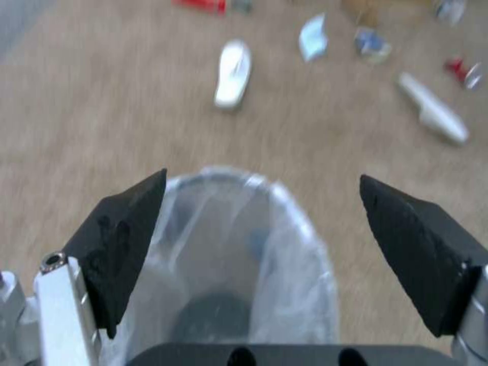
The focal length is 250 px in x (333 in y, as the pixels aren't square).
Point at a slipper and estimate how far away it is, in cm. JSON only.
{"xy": [234, 69], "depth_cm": 78.5}
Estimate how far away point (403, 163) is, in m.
0.694
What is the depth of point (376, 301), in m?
0.520
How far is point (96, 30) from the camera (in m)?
0.876
